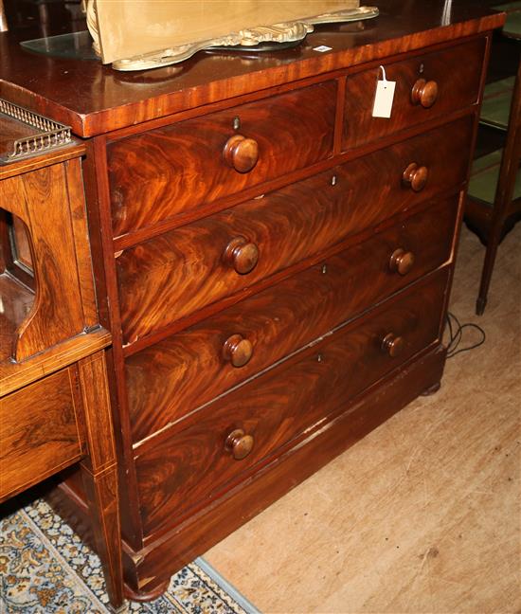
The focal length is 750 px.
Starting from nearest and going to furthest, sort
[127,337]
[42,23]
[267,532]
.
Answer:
[127,337]
[42,23]
[267,532]

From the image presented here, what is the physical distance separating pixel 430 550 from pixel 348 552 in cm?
20

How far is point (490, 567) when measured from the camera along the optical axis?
1.71 metres

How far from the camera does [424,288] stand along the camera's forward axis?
6.56ft

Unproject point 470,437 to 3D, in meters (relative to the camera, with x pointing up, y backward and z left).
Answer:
(-0.36, -2.08, -0.59)

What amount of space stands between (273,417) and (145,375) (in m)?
0.44

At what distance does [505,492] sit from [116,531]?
3.33ft

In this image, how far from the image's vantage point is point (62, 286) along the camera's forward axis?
116cm

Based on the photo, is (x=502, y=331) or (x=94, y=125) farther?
(x=502, y=331)

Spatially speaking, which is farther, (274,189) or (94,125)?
(274,189)

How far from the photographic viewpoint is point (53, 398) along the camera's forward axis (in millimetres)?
1215

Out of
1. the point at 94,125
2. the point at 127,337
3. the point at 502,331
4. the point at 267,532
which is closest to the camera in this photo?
the point at 94,125

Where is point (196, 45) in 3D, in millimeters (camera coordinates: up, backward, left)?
(449, -1282, 110)

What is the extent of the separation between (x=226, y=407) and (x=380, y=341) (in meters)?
0.55

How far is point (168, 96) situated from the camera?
1.12 m

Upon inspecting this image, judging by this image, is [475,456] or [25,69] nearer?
[25,69]

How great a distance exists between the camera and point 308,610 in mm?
1602

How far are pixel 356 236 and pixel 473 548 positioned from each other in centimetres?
78

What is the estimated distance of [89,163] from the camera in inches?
43.0

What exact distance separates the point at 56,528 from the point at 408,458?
92cm

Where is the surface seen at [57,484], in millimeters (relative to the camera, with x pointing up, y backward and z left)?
(-412, -1729, 471)

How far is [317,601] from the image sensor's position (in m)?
1.62

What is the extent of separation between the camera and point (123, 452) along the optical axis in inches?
54.1
